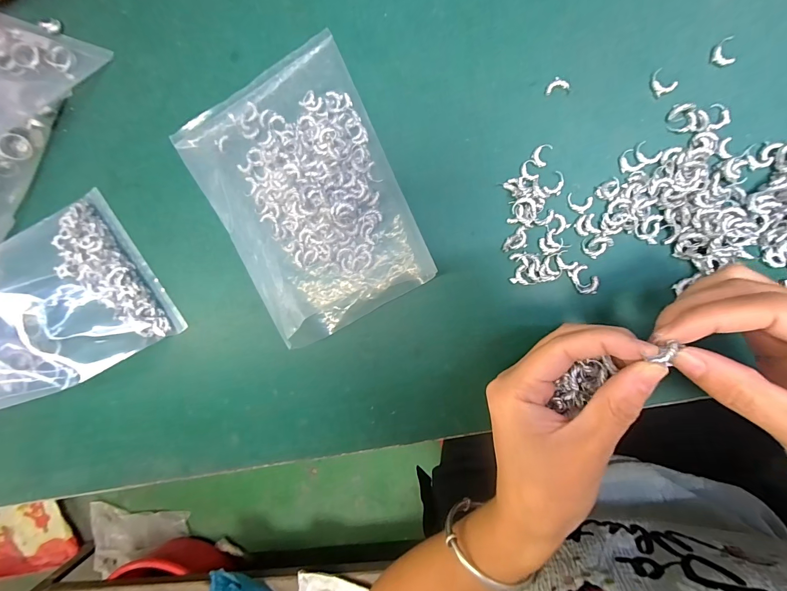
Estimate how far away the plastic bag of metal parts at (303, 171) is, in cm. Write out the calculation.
Opposite edges: (252, 81), (379, 306)
Actual size ~ 19.2 cm
Size in the image = sqrt((379 - 252)**2 + (306 - 81)**2) = 258 px
Focal length ~ 350 px
Depth = focal length * actual size / size in the image = 350 * 19.2 / 258 = 26.0 cm
